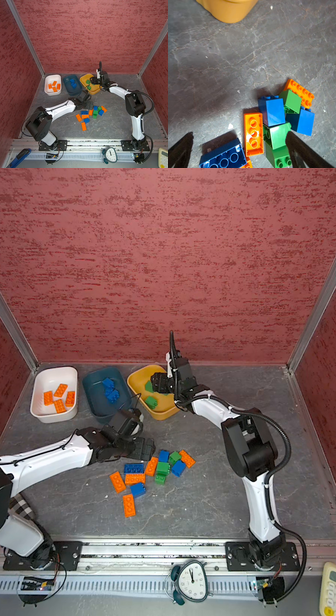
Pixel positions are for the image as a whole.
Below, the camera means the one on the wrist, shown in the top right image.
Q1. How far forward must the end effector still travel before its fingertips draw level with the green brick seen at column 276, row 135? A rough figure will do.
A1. Around 4 centimetres

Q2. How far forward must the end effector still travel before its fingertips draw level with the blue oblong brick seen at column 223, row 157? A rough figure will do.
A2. Around 2 centimetres

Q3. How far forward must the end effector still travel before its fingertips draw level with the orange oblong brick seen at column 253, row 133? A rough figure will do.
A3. Around 5 centimetres

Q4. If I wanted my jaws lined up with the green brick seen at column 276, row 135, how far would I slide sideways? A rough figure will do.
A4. 6 centimetres right

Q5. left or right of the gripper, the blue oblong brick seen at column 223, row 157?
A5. Left

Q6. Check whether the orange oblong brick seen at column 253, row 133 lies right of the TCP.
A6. Yes

